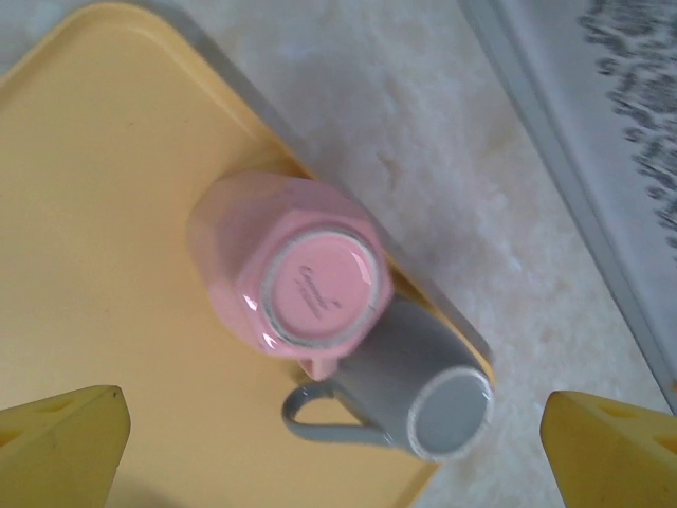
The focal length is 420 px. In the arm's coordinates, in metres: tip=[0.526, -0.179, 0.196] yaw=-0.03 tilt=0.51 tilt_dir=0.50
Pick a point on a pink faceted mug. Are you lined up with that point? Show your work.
Pink faceted mug: pixel (302, 265)
Going straight down, the gripper lands at: (259, 322)
Gap right in the picture ~ 0.016 m
Gap up in the picture ~ 0.020 m
Picture right, in the arm's axes = (cos(yaw), sin(yaw)) = (cos(-0.03), sin(-0.03)) = (1.000, -0.030)
Picture up, in the arm's axes = (-sin(yaw), cos(yaw)) = (0.030, 1.000)
Move = gap right * picture right + gap up * picture up = 0.016 * (1.000, -0.030) + 0.020 * (0.030, 1.000) = (0.017, 0.020) m
Target = tip + move = (0.526, -0.179) + (0.017, 0.020) = (0.543, -0.159) m
Distance to move = sqrt(0.017**2 + 0.020**2) = 0.026 m
Lined up (within 0.02 m)? 0.026 >= 0.02, so no
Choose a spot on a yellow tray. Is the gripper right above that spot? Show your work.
Yellow tray: pixel (95, 222)
Going straight down, the gripper lands at: (259, 322)
Gap right in the picture ~ -0.057 m
Gap up in the picture ~ 0.026 m
Picture right, in the arm's axes = (cos(yaw), sin(yaw)) = (cos(-0.03), sin(-0.03)) = (1.000, -0.030)
Picture up, in the arm's axes = (-sin(yaw), cos(yaw)) = (0.030, 1.000)
Move = gap right * picture right + gap up * picture up = -0.057 * (1.000, -0.030) + 0.026 * (0.030, 1.000) = (-0.056, 0.028) m
Target = tip + move = (0.526, -0.179) + (-0.056, 0.028) = (0.470, -0.151) m
Distance to move = sqrt((-0.056)**2 + 0.028**2) = 0.063 m
Lined up (within 0.02 m)? 0.063 >= 0.02, so no
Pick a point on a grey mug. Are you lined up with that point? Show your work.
Grey mug: pixel (428, 394)
Going straight down, the gripper lands at: (259, 322)
Gap right in the picture ~ 0.083 m
Gap up in the picture ~ -0.051 m
Picture right, in the arm's axes = (cos(yaw), sin(yaw)) = (cos(-0.03), sin(-0.03)) = (1.000, -0.030)
Picture up, in the arm's axes = (-sin(yaw), cos(yaw)) = (0.030, 1.000)
Move = gap right * picture right + gap up * picture up = 0.083 * (1.000, -0.030) + (-0.051) * (0.030, 1.000) = (0.081, -0.053) m
Target = tip + move = (0.526, -0.179) + (0.081, -0.053) = (0.607, -0.232) m
Distance to move = sqrt(0.081**2 + (-0.053)**2) = 0.097 m
Lined up (within 0.02 m)? 0.097 >= 0.02, so no
